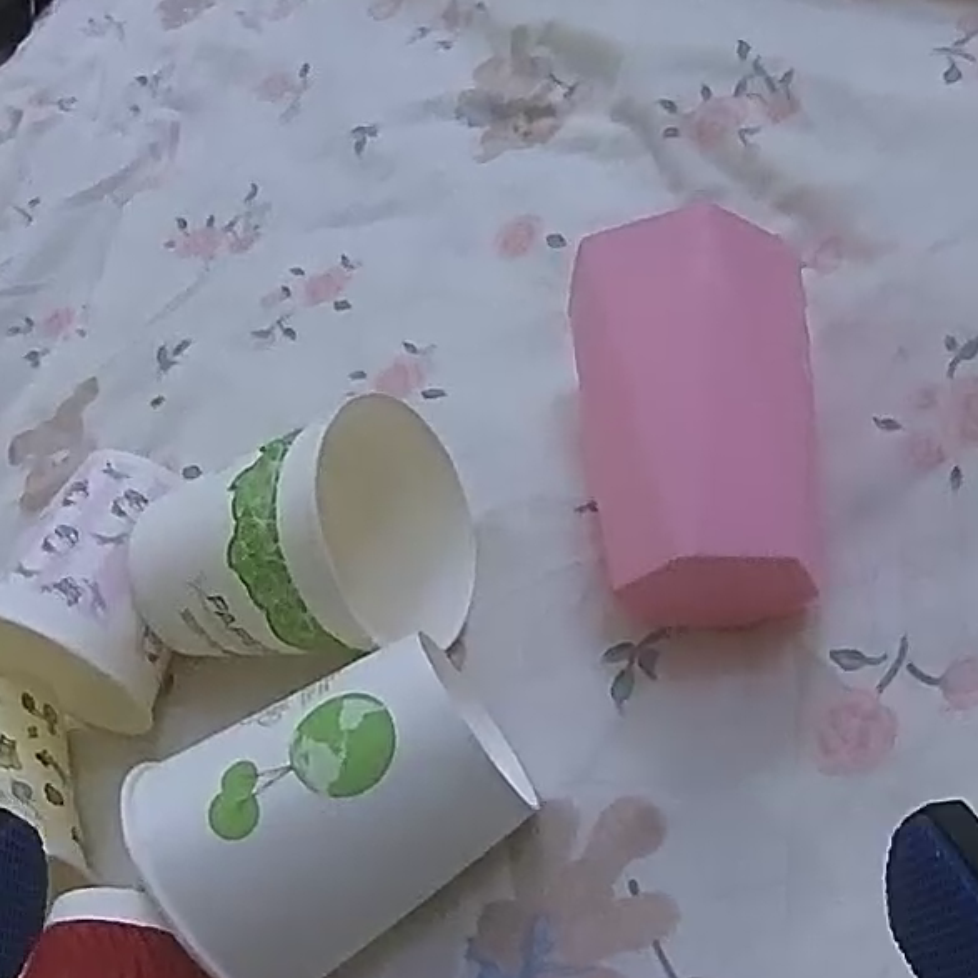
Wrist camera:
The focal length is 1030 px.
- Determine the distance from the pink box at <687, 304> to the cartoon cup at <299, 830>.
- 0.151 metres
